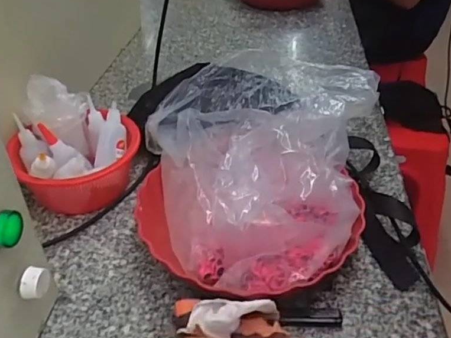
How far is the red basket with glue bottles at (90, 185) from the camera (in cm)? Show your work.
Opposite edges: (6, 145), (140, 145)
Actual span ≈ 16.0 cm
Span in the image = 140 - 6 = 134 px
Focal length ≈ 470 px
Depth = focal length × actual span / span in the image = 470 × 16.0 / 134 = 56.1 cm
